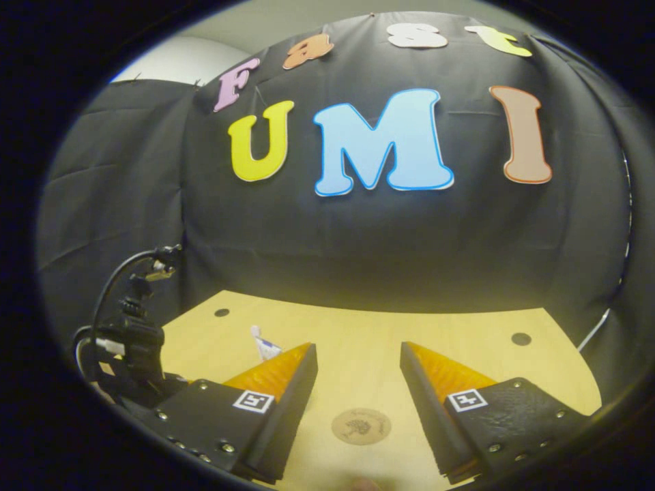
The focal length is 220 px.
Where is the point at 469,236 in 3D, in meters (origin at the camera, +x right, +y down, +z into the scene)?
(0.319, -0.025, 0.423)

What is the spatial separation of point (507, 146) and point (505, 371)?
0.538 meters

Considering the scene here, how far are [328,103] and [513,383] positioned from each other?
2.308ft

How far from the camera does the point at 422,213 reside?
0.460 meters

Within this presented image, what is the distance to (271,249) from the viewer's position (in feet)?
2.308

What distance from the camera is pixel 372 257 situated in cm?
55.1

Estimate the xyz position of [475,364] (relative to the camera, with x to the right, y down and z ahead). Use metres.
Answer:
(0.270, 0.261, 0.287)

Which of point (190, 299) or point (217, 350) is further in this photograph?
point (190, 299)

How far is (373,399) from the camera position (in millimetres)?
268

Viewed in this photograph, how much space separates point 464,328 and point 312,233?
492 mm

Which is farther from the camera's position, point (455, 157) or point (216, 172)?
point (216, 172)

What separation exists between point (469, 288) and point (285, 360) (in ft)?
1.662

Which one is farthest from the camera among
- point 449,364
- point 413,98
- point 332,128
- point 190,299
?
point 190,299

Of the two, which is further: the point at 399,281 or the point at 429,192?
the point at 399,281

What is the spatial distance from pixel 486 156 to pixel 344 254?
456 millimetres

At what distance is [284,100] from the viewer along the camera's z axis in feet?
1.852

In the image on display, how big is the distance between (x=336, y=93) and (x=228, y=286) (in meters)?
0.861

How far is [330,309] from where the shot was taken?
0.610m

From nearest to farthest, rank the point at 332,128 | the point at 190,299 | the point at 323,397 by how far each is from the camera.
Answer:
1. the point at 323,397
2. the point at 332,128
3. the point at 190,299

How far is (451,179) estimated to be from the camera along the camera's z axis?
403mm

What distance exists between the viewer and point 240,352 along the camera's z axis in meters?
0.412

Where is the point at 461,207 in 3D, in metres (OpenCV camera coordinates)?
(0.293, -0.099, 0.413)

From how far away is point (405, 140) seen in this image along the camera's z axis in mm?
428
